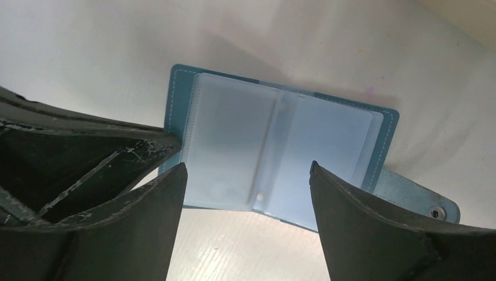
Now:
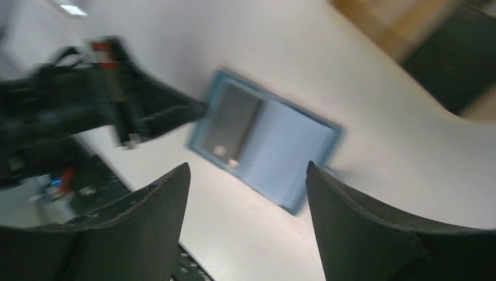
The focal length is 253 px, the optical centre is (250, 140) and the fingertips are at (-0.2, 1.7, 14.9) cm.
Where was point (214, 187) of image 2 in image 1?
[226, 234]
